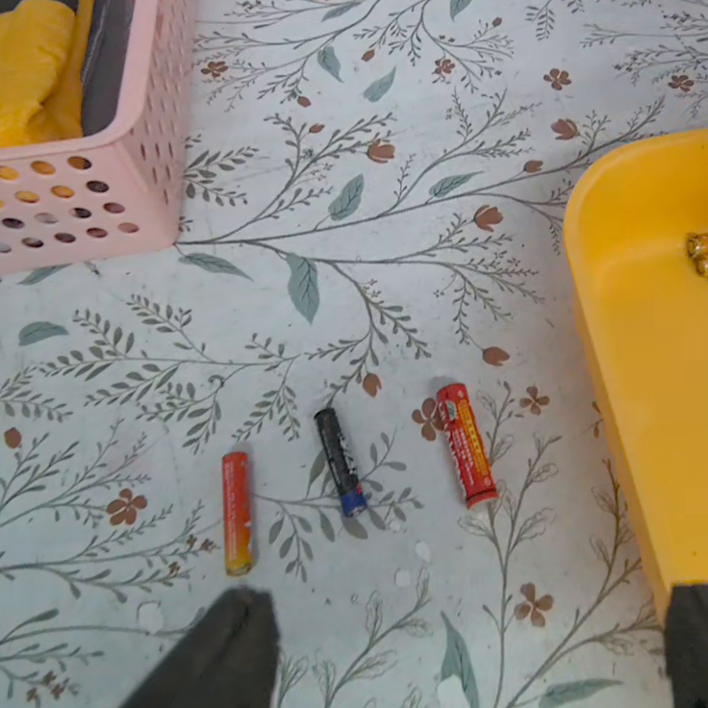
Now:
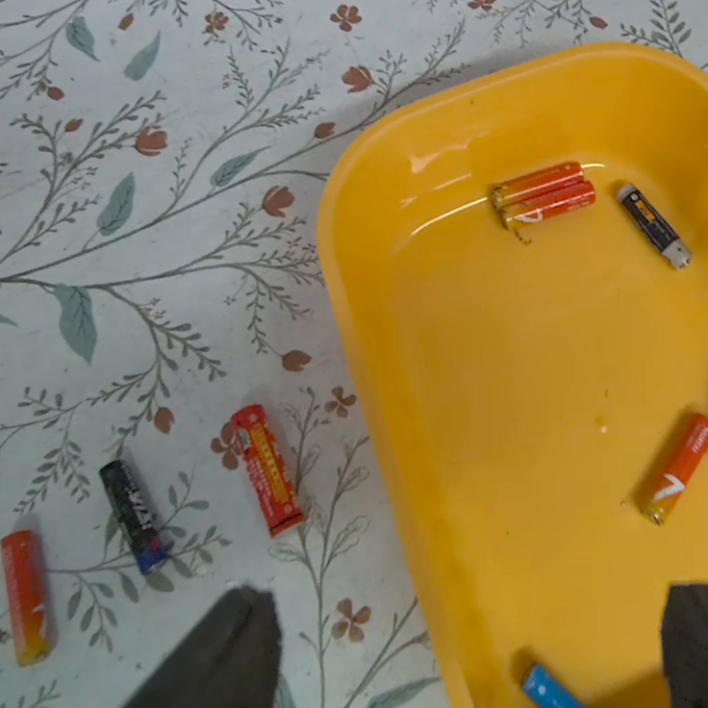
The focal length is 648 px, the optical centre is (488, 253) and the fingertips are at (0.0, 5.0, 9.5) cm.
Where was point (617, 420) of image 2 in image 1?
out of view
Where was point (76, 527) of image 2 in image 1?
[285, 462]
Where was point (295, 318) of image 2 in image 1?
[497, 319]
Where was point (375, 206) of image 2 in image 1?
[600, 224]
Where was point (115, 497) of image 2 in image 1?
[329, 439]
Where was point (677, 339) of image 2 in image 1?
out of view
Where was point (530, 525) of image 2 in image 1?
out of view
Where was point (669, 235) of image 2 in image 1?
out of view
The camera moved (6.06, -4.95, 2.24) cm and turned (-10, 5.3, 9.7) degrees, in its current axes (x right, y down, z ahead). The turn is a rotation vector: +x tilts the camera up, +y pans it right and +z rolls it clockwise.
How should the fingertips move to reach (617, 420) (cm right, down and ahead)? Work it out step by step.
Match in image 1: out of view, so can't triangulate
Depth ~ 25.9 cm
Right of the camera ~ 5.2 cm
Down from the camera ~ 6.3 cm
From the fingertips = (right, down, depth) - fingertips = (5.2, 6.3, 25.9) - (0.0, 5.0, 9.5) = (5.2, 1.3, 16.4) cm
Would the fingertips close on that exact spot? no
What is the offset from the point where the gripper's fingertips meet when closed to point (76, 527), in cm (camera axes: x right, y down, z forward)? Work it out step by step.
Match in image 1: (285, 462)
Lens distortion: small
Without the rotation = (285, 462) rotated by (10, -5.3, -9.7) degrees = (257, 383)
Parallax in x = 257 - 76 = 181 px
Pixels from centre = 257 - 488 = -231 px
Depth = (focal length * move right - pixels from centre * move ahead) / parallax = (648 * 6.06 - (-231) * 2.24) / 181 = (3926.88 - (-517.44)) / 181 = 4444.32 / 181 = 24.6 cm
Right of the camera ~ -15.6 cm
Down from the camera ~ 9.8 cm
From the fingertips = (right, down, depth) - fingertips = (-15.6, 9.8, 24.6) - (0.0, 5.0, 9.5) = (-15.6, 4.8, 15.1) cm
Would the fingertips close on that exact spot? no
